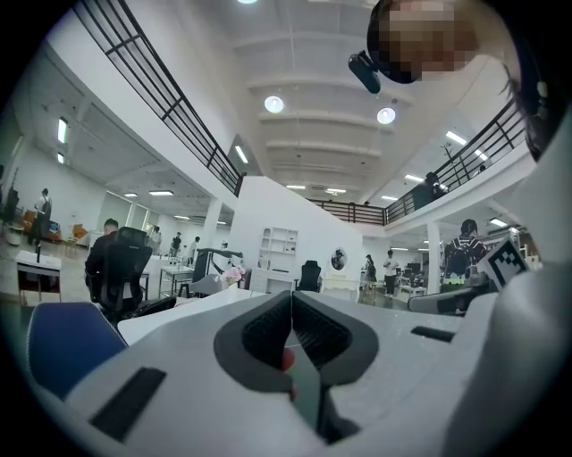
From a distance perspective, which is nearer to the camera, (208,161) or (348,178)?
(208,161)

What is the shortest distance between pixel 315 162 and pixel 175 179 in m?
5.758

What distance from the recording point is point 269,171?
6.602m

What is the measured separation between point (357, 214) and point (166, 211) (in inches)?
329.46

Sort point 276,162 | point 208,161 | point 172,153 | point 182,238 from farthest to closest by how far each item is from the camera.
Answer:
point 276,162 > point 182,238 > point 208,161 > point 172,153

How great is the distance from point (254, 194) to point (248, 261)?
2029 mm

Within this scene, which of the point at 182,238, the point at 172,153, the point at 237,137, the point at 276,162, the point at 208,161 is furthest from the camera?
the point at 276,162

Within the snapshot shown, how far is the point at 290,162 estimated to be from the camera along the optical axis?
6.409 meters

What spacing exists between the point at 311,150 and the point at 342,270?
5.037 m

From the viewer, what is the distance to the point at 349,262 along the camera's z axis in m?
3.381

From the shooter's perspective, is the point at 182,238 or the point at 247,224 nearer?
the point at 247,224

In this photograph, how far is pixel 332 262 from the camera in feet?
11.119

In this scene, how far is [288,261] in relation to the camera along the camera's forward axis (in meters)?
3.424

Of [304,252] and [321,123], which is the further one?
[321,123]

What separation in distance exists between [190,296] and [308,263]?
265.0 cm

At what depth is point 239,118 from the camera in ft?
10.773

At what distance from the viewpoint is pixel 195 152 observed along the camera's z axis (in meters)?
2.368

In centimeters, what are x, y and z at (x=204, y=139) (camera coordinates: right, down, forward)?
(-191.7, -199.9, 248.6)

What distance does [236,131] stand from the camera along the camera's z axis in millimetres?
3646

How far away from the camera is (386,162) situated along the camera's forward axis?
4.734m

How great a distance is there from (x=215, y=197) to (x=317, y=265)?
307.5 centimetres

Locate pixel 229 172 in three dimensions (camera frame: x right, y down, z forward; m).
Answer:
(-1.885, -1.736, 3.975)

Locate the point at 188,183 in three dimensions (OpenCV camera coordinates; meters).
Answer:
(-2.510, -1.087, 2.861)
